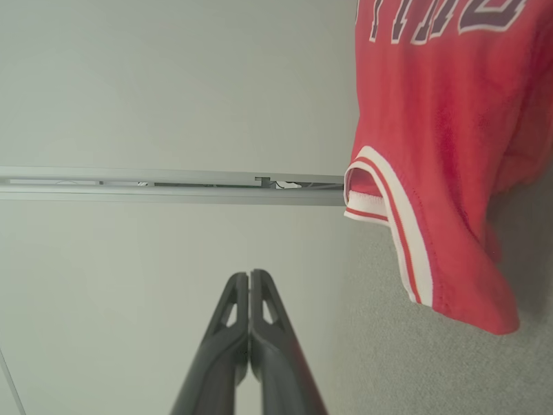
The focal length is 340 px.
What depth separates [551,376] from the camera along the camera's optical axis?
16.3cm

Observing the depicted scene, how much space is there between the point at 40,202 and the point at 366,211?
2.467ft

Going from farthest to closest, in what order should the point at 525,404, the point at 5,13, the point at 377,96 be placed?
the point at 5,13 → the point at 377,96 → the point at 525,404

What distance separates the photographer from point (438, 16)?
208 millimetres

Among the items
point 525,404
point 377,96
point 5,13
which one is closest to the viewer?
point 525,404

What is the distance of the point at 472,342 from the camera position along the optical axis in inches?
8.50

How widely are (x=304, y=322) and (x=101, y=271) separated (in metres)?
0.542

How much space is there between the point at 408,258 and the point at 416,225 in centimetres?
2.1

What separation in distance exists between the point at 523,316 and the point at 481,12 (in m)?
0.159

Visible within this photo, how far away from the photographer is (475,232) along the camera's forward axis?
17.4cm

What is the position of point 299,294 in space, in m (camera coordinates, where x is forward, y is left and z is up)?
(0.873, -0.060, -0.226)

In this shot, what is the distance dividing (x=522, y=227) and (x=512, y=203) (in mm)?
16

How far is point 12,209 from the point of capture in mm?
729

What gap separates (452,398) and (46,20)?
2.809 feet

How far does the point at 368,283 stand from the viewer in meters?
0.385

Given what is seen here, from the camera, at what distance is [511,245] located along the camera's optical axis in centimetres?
20.4

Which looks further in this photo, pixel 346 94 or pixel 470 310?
pixel 346 94

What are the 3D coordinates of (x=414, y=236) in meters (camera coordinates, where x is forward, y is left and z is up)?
(0.210, -0.083, -0.018)

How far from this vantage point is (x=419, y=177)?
209 mm

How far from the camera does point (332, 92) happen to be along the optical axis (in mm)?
753

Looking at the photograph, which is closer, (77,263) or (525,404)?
(525,404)

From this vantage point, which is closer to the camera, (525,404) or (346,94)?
(525,404)

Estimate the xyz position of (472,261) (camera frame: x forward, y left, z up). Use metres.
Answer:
(0.175, -0.098, -0.027)
